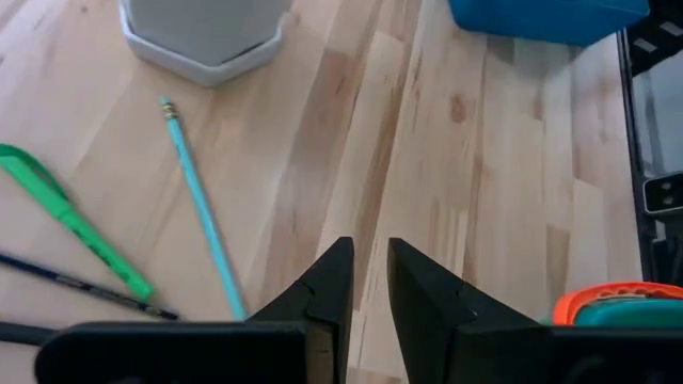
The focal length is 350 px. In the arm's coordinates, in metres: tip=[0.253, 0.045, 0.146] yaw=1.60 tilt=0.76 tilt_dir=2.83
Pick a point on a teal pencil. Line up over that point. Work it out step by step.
Teal pencil: pixel (219, 255)
Spot straight below the gripper: (292, 295)
Gap right in the image ≈ -0.054 m
Gap up in the image ≈ 0.027 m
Image right, in the arm's axes = (cos(yaw), sin(yaw)) = (cos(1.60), sin(1.60)) = (-0.029, 1.000)
Image up, in the arm's axes = (-sin(yaw), cos(yaw)) = (-1.000, -0.029)
Move = gap right × image right + gap up × image up = -0.054 × (-0.029, 1.000) + 0.027 × (-1.000, -0.029) = (-0.025, -0.055) m
New position = tip + move = (0.253, 0.045) + (-0.025, -0.055) = (0.228, -0.010) m
Distance to move = √((-0.025)² + (-0.055)²) = 0.060 m
Already lined up (within 0.02 m)? 0.060 ≥ 0.02, so no
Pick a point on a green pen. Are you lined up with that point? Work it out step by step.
Green pen: pixel (19, 164)
Spot straight below the gripper: (292, 295)
Gap right in the image ≈ -0.180 m
Gap up in the image ≈ 0.074 m
Image right, in the arm's axes = (cos(yaw), sin(yaw)) = (cos(1.60), sin(1.60)) = (-0.029, 1.000)
Image up, in the arm's axes = (-sin(yaw), cos(yaw)) = (-1.000, -0.029)
Move = gap right × image right + gap up × image up = -0.180 × (-0.029, 1.000) + 0.074 × (-1.000, -0.029) = (-0.069, -0.182) m
New position = tip + move = (0.253, 0.045) + (-0.069, -0.182) = (0.184, -0.137) m
Distance to move = √((-0.069)² + (-0.182)²) = 0.195 m
Lined up (within 0.02 m)? 0.195 ≥ 0.02, so no
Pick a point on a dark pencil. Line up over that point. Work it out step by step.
Dark pencil: pixel (22, 266)
Spot straight below the gripper: (292, 295)
Gap right in the image ≈ -0.168 m
Gap up in the image ≈ 0.013 m
Image right, in the arm's axes = (cos(yaw), sin(yaw)) = (cos(1.60), sin(1.60)) = (-0.029, 1.000)
Image up, in the arm's axes = (-sin(yaw), cos(yaw)) = (-1.000, -0.029)
Move = gap right × image right + gap up × image up = -0.168 × (-0.029, 1.000) + 0.013 × (-1.000, -0.029) = (-0.008, -0.168) m
New position = tip + move = (0.253, 0.045) + (-0.008, -0.168) = (0.245, -0.123) m
Distance to move = √((-0.008)² + (-0.168)²) = 0.168 m
Already lined up (within 0.02 m)? 0.168 ≥ 0.02, so no
